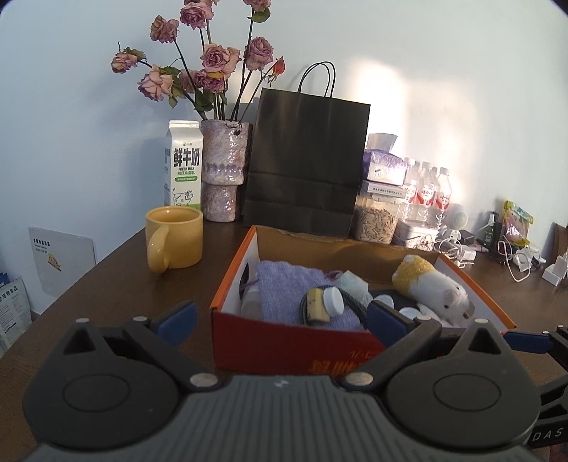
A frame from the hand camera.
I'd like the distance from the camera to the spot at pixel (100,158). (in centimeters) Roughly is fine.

67 cm

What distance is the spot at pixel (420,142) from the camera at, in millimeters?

649 mm

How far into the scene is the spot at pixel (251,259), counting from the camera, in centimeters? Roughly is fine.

36 cm

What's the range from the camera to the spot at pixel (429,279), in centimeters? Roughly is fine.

30 cm

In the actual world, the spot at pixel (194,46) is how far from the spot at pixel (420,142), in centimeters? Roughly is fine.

69 cm

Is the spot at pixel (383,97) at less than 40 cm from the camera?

no

